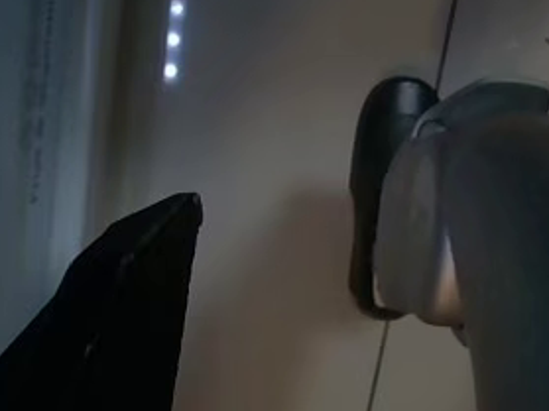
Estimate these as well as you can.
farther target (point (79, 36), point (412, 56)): Point (412, 56).
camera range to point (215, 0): 0.592 m.
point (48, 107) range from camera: 0.452 m.
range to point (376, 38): 0.596 m.
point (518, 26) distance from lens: 0.587 m.
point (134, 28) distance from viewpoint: 0.595 m.
